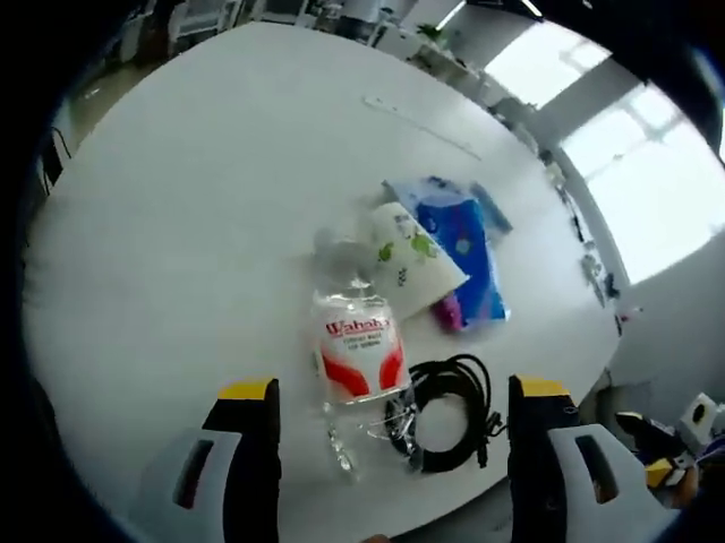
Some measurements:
Query: quick q: the white table seen at (193, 225) under 0.3 metres from the cam? Yes or no?
Result: Yes
Query: quick q: the blue tissue pack seen at (462, 242) under 0.44 metres from the cam? Yes or no?
Result: Yes
Query: quick q: the paper cup seen at (408, 256) under 0.3 metres from the cam? Yes or no?
Result: Yes
Query: quick q: the spot at (448, 208) under 0.1 metres from the cam? Yes or no?
Result: No
Query: quick q: the spot at (477, 445) under 0.09 metres from the cam? Yes or no?
Result: No
Query: quick q: the spot at (433, 100) under 0.3 metres from the cam? Yes or no?
Result: No
Query: Please tell me the depth of the spot at (534, 227) as seen from the camera. Reply in plain English.
Result: The camera is 0.486 metres from the spot at (534, 227).
Query: distance camera the spot at (247, 289)
Reply in plain English.
Result: That's 0.152 metres.
